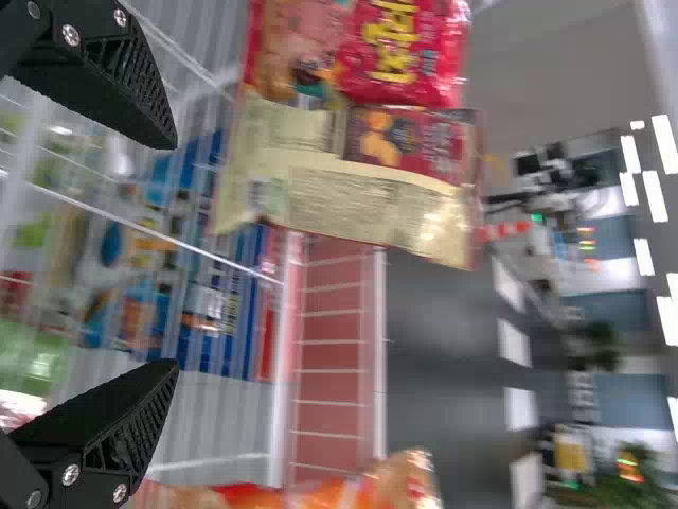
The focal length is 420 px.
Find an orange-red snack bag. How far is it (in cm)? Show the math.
Position in the image: (400, 53)
Edge pixels: (340, 46), (464, 55)
Apparent size = √((464 - 340)² + (55 - 46)²) = 124 px
True size ≈ 13.2 cm
Depth = focal length · true size / apparent size = 420 · 13.2 / 124 = 44.7 cm
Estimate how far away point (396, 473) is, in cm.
30.4
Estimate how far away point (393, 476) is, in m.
0.302
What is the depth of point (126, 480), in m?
0.108
